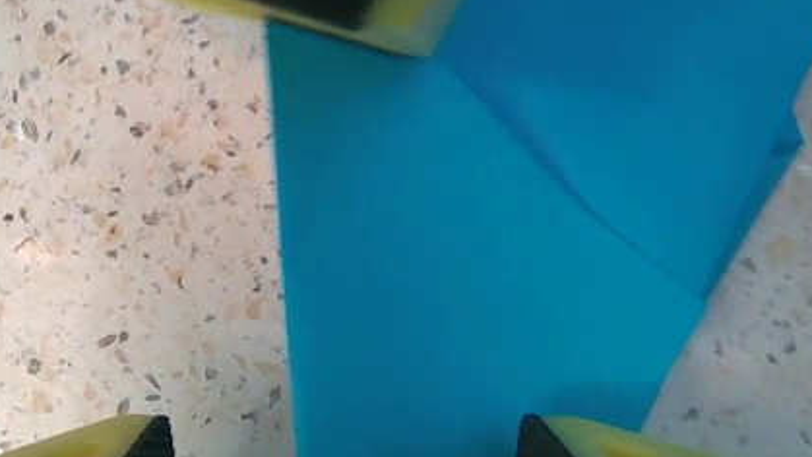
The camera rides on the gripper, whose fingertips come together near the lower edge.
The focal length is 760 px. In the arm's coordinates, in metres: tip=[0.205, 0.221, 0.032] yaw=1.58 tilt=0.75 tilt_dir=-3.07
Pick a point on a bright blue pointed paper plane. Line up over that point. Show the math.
Bright blue pointed paper plane: pixel (518, 208)
Where the gripper would land: (354, 442)
Offset right in the image ≈ 0.027 m
Offset up in the image ≈ 0.036 m
Image right, in the arm's axes = (cos(yaw), sin(yaw)) = (cos(1.58), sin(1.58)) = (-0.009, 1.000)
Image up, in the arm's axes = (-sin(yaw), cos(yaw)) = (-1.000, -0.009)
Move = offset right × image right + offset up × image up = 0.027 × (-0.009, 1.000) + 0.036 × (-1.000, -0.009) = (-0.036, 0.027) m
New position = tip + move = (0.205, 0.221) + (-0.036, 0.027) = (0.169, 0.248) m
Distance to move = √((-0.036)² + 0.027²) = 0.045 m
Lined up before moving (within 0.02 m)? 0.045 ≥ 0.02, so no
